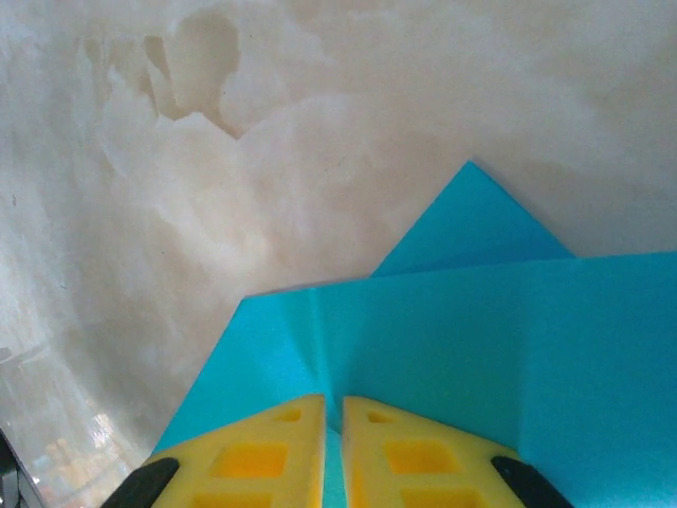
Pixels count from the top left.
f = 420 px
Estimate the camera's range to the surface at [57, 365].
around 21 cm

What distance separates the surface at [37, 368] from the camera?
around 23 cm

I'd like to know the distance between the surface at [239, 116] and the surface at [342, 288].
around 5 cm

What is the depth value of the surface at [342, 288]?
around 9 cm

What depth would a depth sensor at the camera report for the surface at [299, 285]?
around 10 cm

